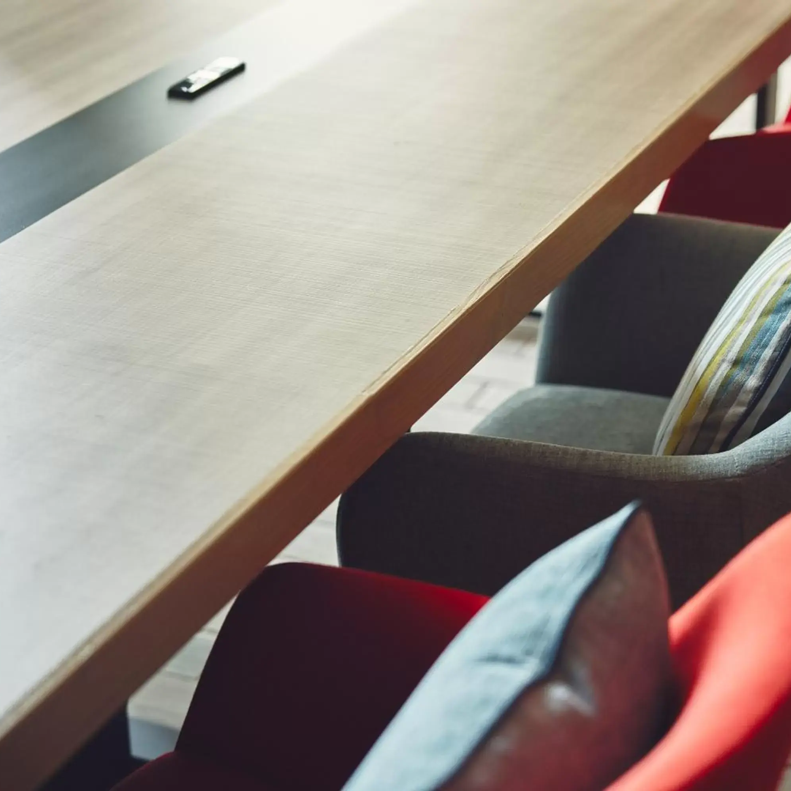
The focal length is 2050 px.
* **physical length of the black remote control:** 0.10 m
* **the black remote control distance from viewpoint:** 2.60 m
